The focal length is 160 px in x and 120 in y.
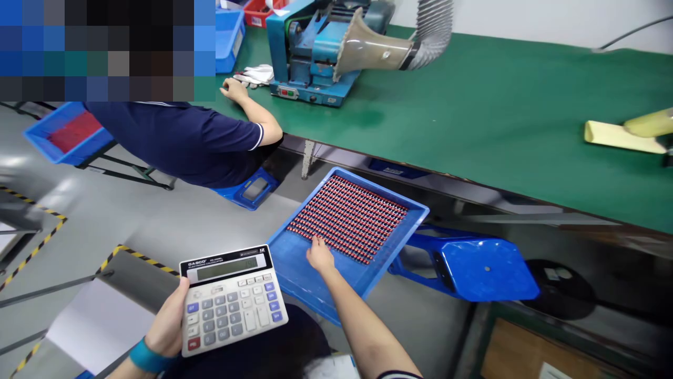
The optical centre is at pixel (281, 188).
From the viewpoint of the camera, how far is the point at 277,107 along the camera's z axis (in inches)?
26.56

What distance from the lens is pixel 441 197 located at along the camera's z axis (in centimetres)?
114.5

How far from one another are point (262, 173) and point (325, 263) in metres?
0.684

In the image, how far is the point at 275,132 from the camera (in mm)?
532

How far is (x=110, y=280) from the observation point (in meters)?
1.301

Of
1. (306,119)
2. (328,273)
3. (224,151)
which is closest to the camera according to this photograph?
(328,273)

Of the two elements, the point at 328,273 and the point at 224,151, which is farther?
the point at 224,151

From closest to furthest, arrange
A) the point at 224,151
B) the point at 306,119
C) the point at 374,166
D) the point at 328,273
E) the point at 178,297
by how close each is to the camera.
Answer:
1. the point at 178,297
2. the point at 328,273
3. the point at 224,151
4. the point at 306,119
5. the point at 374,166

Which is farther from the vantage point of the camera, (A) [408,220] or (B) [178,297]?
(A) [408,220]

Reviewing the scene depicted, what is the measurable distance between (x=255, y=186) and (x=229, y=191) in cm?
42.6

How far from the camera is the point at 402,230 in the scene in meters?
0.592

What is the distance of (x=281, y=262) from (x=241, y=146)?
54.2 centimetres

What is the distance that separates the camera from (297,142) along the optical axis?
1193 mm

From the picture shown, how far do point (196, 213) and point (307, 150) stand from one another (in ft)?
3.594

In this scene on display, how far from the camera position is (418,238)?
35.09 inches

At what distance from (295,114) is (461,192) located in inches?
48.12

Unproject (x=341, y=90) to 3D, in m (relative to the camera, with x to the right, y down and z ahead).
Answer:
(0.198, -0.428, 0.539)

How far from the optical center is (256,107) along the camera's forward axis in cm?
53.8

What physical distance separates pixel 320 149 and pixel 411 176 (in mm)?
636

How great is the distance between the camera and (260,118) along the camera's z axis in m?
0.519

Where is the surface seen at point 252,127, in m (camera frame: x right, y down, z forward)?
(-0.080, -0.229, 0.466)

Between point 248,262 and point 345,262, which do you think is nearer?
point 248,262

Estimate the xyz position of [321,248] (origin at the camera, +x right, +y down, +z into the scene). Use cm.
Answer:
(12.4, 24.2, 49.9)
